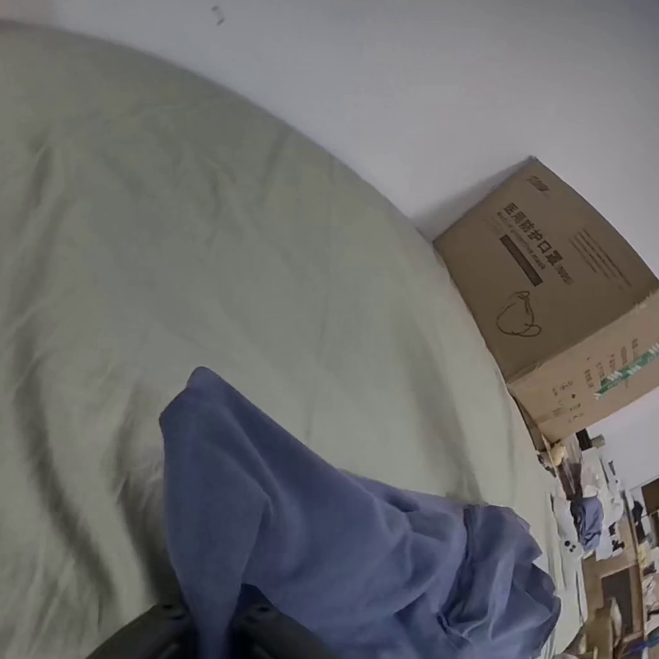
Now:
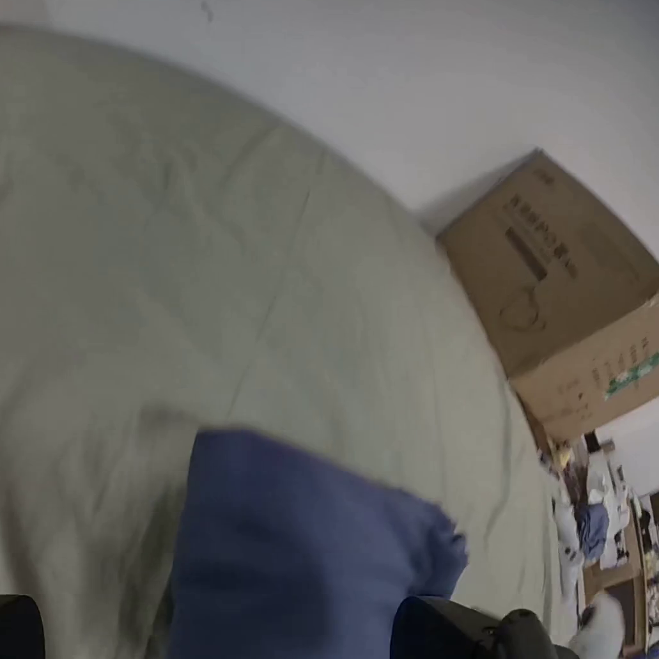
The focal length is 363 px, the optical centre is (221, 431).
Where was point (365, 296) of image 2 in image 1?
[390, 311]
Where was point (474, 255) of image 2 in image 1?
[470, 261]
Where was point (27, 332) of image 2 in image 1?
[130, 353]
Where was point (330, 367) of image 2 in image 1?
[376, 383]
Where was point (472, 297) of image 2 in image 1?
[469, 302]
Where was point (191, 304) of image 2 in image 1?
[265, 325]
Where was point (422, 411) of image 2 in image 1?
[444, 419]
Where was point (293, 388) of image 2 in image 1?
[352, 404]
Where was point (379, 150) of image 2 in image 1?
[381, 158]
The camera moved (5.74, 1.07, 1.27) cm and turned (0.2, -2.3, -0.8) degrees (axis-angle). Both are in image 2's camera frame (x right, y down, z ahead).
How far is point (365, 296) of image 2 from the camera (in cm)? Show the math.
Same point in image 1: (390, 311)
Lens distortion: too large to triangulate
Depth by eye ~ 35.6 cm
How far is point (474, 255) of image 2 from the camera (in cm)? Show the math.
Same point in image 1: (470, 261)
Lens distortion: too large to triangulate
Depth by eye ~ 79.0 cm
